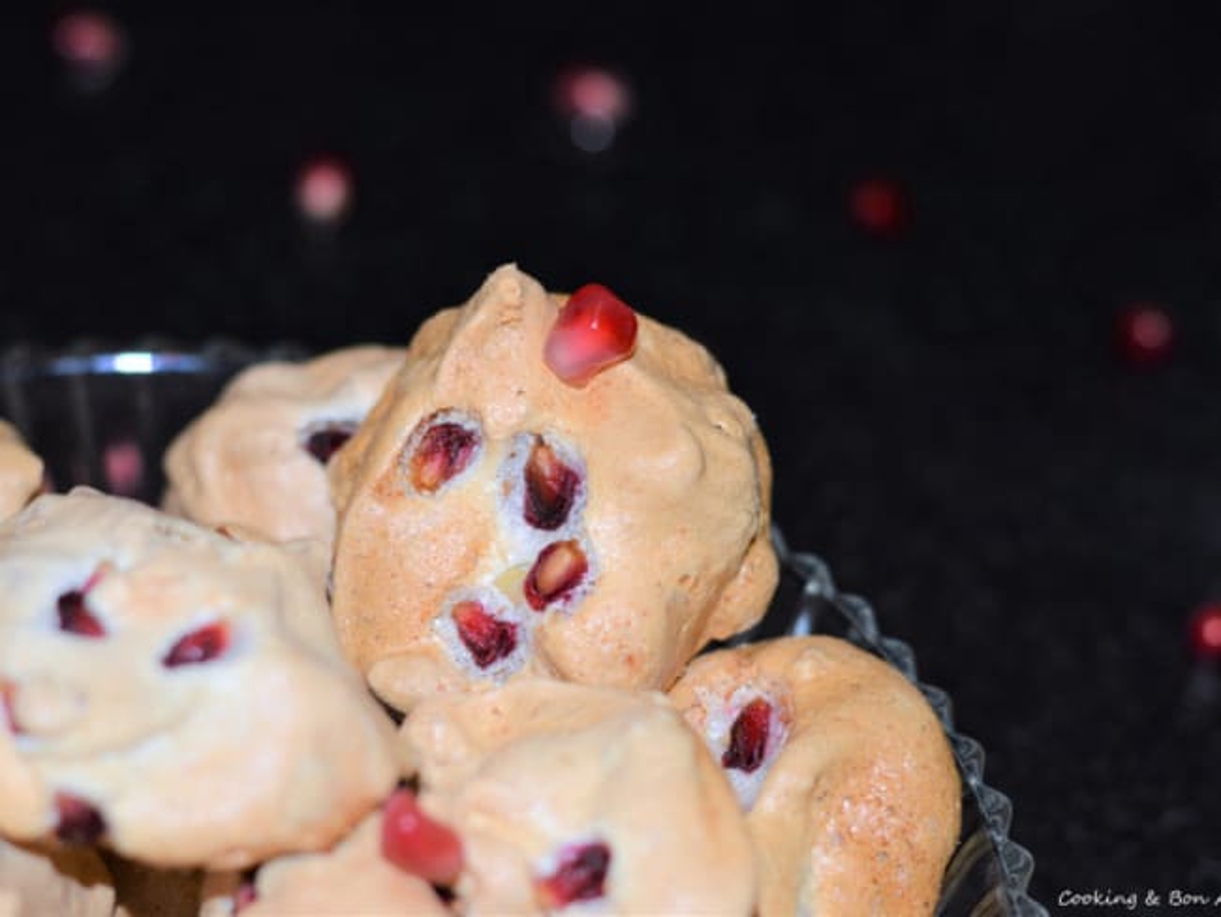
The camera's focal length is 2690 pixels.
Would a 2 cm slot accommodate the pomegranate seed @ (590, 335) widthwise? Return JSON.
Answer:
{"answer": true}
